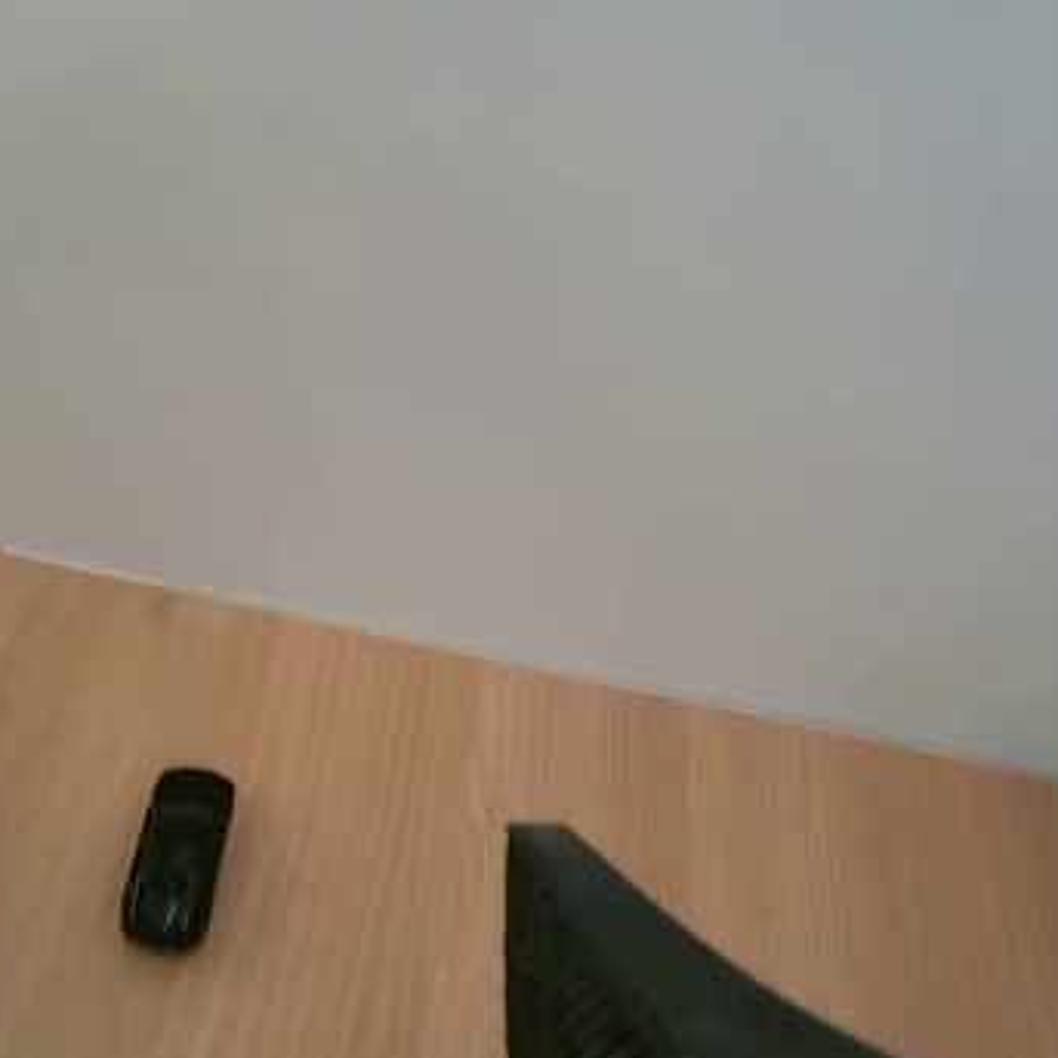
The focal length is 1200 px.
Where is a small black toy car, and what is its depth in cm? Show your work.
Pixel: (180, 852)
Edges: (155, 949), (200, 769)
Apparent span = √((200 - 155)² + (949 - 769)²) = 186 px
Real span ≈ 6.3 cm
Depth = focal length · real span / apparent span = 1200 · 6.3 / 186 = 40.6 cm
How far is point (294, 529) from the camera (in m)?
0.456
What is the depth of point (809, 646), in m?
0.448
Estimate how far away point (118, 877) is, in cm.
39.5
